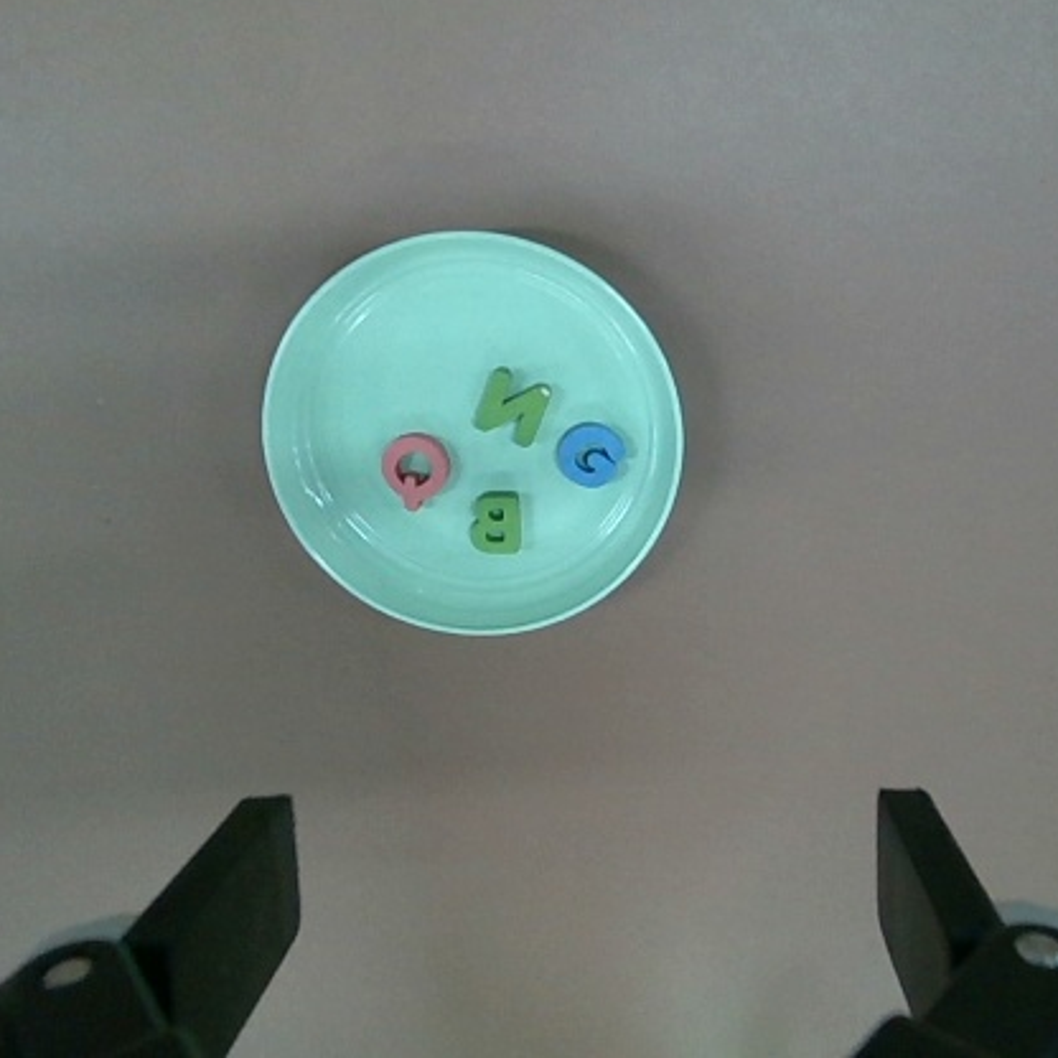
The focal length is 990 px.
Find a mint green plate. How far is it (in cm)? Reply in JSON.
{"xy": [387, 357], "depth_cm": 47.5}
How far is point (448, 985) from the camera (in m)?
0.59
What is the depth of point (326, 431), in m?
0.48
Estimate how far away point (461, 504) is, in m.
0.50
